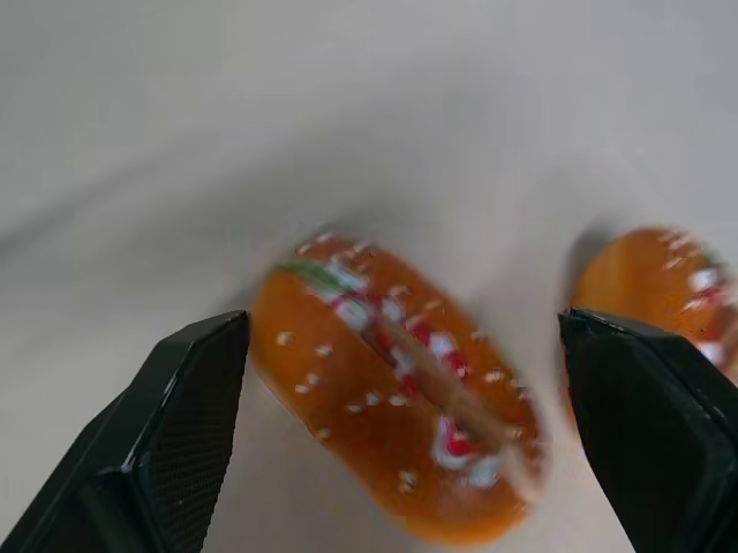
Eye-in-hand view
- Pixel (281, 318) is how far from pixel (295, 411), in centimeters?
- 2.2 cm
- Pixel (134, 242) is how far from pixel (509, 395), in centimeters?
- 10.7 cm
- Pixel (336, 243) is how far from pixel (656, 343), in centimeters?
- 7.5 cm
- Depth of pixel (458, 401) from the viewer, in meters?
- 0.106 m
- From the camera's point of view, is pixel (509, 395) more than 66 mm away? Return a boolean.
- True
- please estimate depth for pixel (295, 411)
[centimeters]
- 10.7 cm
